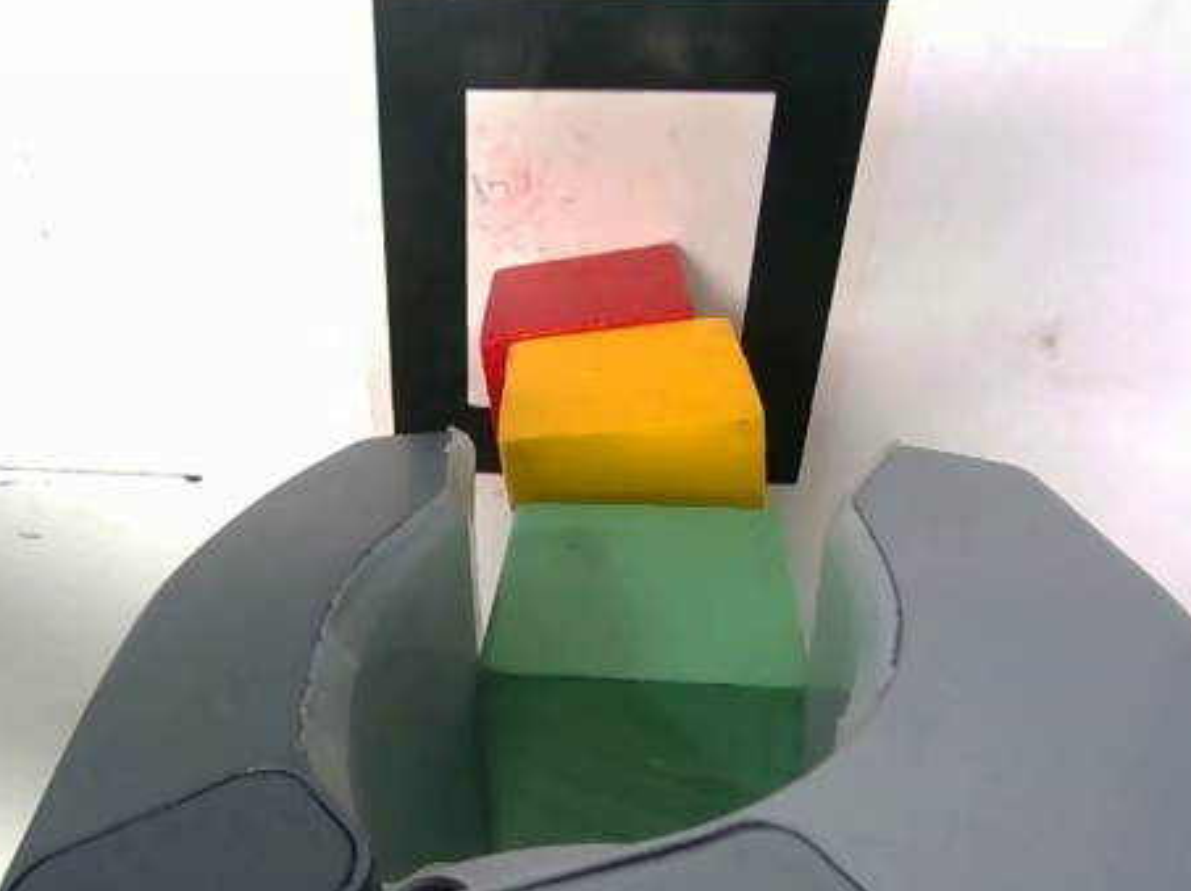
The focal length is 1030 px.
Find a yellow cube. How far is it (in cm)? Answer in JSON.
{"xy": [642, 416], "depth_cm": 15.6}
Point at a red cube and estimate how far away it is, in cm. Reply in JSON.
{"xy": [613, 287], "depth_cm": 20.2}
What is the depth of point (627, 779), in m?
0.124
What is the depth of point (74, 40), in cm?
20.7
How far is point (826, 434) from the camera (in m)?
0.239
